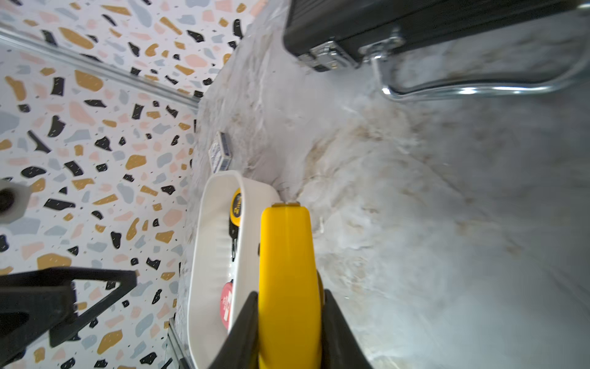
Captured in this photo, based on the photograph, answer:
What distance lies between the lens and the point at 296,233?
79 millimetres

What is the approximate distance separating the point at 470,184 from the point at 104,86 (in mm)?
920

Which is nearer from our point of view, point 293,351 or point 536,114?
point 293,351

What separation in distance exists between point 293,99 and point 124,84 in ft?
2.313

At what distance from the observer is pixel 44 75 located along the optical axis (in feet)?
1.890

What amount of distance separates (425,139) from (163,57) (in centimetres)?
73.3

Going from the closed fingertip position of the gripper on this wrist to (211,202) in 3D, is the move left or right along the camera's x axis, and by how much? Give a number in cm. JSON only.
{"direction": "left", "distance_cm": 13.3}

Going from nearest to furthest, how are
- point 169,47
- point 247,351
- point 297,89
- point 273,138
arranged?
point 247,351, point 297,89, point 273,138, point 169,47

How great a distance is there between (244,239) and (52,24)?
2.456ft

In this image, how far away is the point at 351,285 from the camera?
0.184 metres

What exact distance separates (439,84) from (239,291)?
23.9cm

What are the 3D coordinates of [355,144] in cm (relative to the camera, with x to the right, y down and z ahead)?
(6.3, -3.5, 19.9)

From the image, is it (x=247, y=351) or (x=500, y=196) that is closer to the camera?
(x=247, y=351)

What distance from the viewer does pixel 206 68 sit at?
65.2 centimetres

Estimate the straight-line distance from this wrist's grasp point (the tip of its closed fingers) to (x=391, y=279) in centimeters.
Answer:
10.1

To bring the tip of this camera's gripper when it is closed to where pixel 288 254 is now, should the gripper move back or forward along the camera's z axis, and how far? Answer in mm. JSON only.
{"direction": "back", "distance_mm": 20}

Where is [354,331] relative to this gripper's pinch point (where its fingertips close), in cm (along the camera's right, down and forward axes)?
(5.4, 6.7, 8.0)

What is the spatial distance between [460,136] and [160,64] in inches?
30.78

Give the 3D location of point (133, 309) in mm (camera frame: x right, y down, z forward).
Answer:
(-490, 366, 644)

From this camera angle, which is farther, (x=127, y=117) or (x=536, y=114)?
(x=127, y=117)

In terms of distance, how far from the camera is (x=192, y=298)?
32.0 centimetres

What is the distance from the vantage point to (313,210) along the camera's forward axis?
0.232 m

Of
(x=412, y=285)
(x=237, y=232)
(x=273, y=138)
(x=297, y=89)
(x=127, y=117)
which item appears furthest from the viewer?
(x=127, y=117)

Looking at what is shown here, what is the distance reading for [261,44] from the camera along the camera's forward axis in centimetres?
40.0

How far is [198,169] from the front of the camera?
2.125 feet

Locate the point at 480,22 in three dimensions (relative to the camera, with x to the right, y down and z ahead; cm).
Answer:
(11.1, -8.7, 12.0)

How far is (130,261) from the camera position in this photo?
65.6cm
